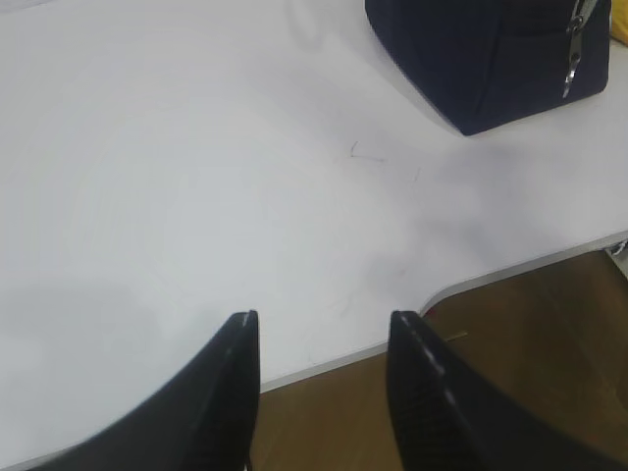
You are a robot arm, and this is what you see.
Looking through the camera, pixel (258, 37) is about 548 mm away.
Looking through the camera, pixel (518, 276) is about 370 mm away.
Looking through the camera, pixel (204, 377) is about 86 mm away.
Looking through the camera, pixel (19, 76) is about 560 mm away.
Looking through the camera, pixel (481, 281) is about 356 mm away.
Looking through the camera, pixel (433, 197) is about 395 mm away.
